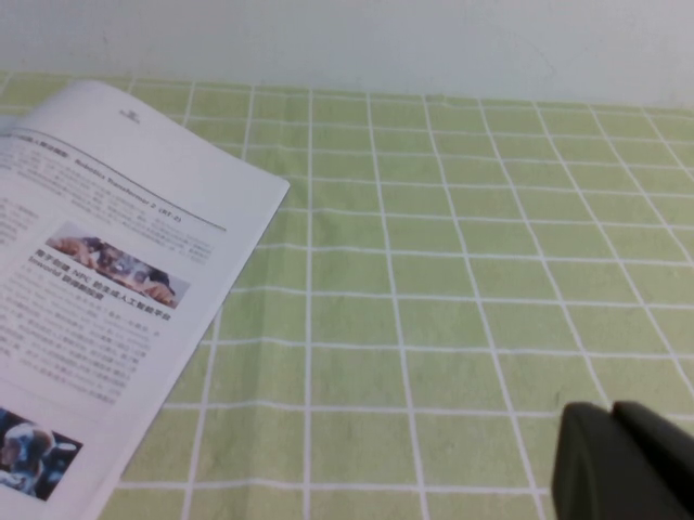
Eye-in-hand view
I'm trying to tell which is farther from the camera, the point at x=320, y=15 or the point at x=337, y=276.
(A) the point at x=320, y=15
(B) the point at x=337, y=276

A

What is the depth value of the point at x=166, y=482?
(A) 27.1 cm
(B) 55.4 cm

A

depth from camera for the point at x=228, y=85
(A) 30.1 cm
(B) 53.6 cm

B

What depth would a depth sensor at the camera report for the point at x=537, y=18?
(A) 228.3 cm
(B) 108.3 cm
(C) 51.3 cm
(D) 481.4 cm

C

Report the depth value at the point at x=603, y=121.
(A) 32.1 cm
(B) 93.4 cm
(C) 54.8 cm

C

I'd like the distance from the camera to the point at x=433, y=225.
(A) 59.8 cm
(B) 84.9 cm
(C) 42.1 cm

C

Give an estimate of the distance between the point at x=337, y=276 and the point at x=603, y=121.
(A) 30.6 cm
(B) 16.6 cm

A

